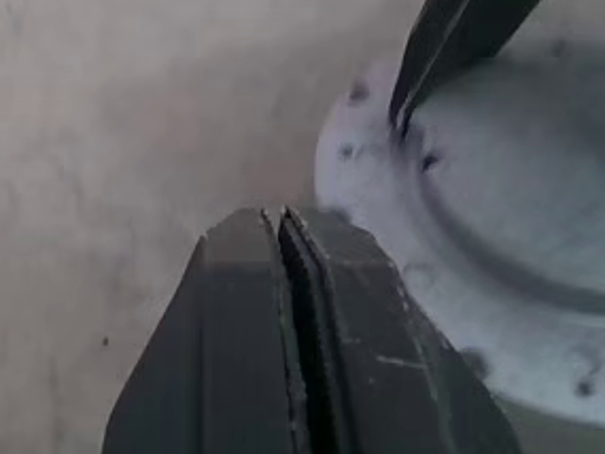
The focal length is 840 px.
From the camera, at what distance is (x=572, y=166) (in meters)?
0.155

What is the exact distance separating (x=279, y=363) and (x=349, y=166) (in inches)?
3.74

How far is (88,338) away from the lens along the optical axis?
0.535 feet

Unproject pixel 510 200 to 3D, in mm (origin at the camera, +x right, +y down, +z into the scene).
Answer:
(35, -5, 149)

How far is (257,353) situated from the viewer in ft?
0.221

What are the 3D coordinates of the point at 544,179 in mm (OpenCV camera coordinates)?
(42, -9, 153)

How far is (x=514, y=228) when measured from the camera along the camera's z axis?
14.5 cm

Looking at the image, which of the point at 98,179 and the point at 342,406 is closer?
the point at 342,406

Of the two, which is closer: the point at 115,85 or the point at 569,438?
the point at 569,438

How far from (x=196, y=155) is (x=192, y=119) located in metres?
0.012

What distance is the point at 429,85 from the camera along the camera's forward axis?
0.161 m

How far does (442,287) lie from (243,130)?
0.076m

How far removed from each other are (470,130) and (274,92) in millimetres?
65

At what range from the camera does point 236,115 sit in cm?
20.4

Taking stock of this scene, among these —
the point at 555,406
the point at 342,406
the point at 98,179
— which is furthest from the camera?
the point at 98,179

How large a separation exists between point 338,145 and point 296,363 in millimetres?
97

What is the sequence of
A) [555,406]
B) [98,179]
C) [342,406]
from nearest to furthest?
[342,406]
[555,406]
[98,179]

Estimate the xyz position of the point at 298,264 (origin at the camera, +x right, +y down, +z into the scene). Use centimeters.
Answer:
(-0.1, 0.3, 7.9)

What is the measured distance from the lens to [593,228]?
0.146 meters

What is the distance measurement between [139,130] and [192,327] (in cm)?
13.4

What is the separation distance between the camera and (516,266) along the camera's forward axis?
0.140 m

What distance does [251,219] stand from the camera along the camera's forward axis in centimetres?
9.3

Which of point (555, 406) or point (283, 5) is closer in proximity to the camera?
point (555, 406)
